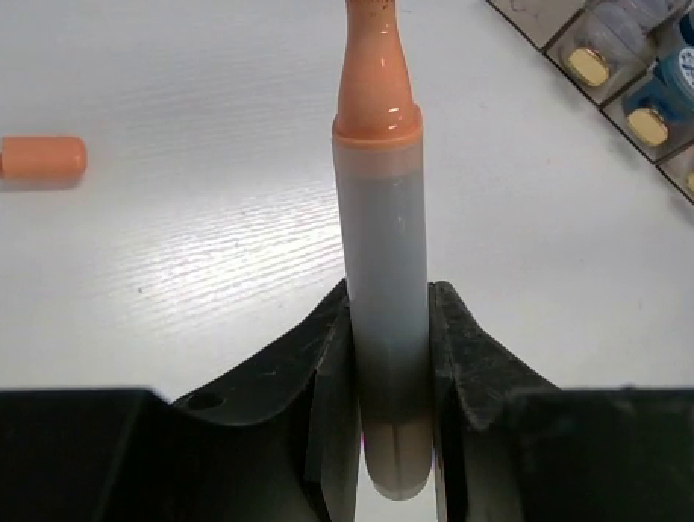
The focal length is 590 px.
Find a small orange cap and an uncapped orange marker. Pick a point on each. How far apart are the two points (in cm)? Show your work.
Small orange cap: at (41, 155), depth ≈ 31.8 cm
Uncapped orange marker: at (381, 202), depth ≈ 9.3 cm
Gap across the image ≈ 20.2 cm
Depth gap = 31.8 − 9.3 = 22.5 cm
Straight-line distance = √(gap across the image² + depth gap²) = √(20.2² + 22.5²) = 30.2 cm
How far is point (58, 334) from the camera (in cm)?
30.4
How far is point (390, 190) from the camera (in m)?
0.09
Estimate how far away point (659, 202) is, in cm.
56.6
